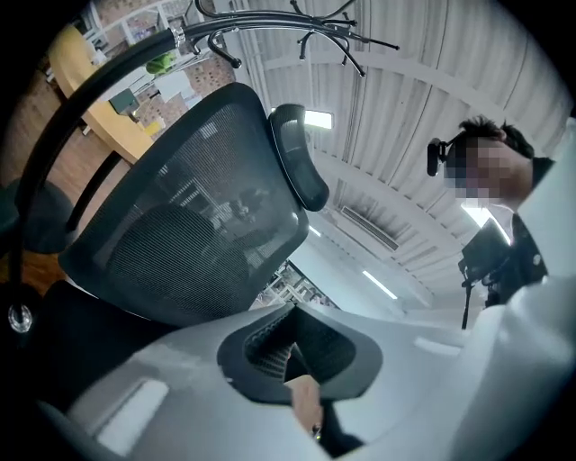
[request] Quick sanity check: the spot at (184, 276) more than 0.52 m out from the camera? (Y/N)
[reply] N.
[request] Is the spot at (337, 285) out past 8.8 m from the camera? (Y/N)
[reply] N.
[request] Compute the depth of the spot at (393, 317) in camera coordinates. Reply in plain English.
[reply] About 3.20 m.
